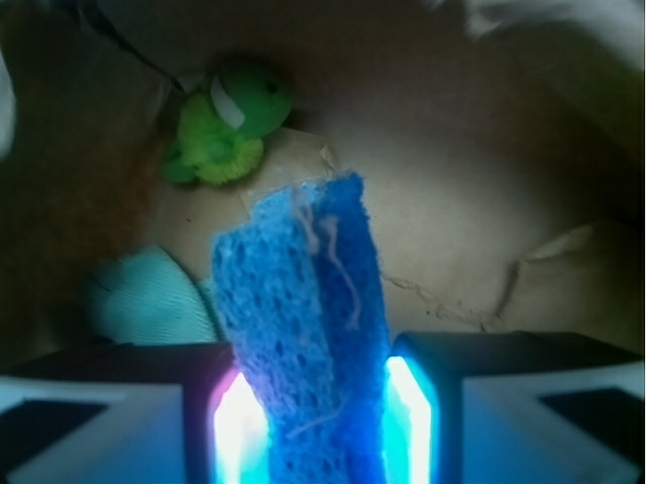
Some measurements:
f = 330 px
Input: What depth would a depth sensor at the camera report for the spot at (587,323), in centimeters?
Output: 15.1 cm.
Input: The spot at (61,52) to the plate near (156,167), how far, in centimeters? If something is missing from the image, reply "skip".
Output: skip
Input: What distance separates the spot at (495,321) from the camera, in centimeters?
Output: 15.8 cm.
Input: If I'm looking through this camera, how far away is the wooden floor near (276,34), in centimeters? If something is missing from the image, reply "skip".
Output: skip
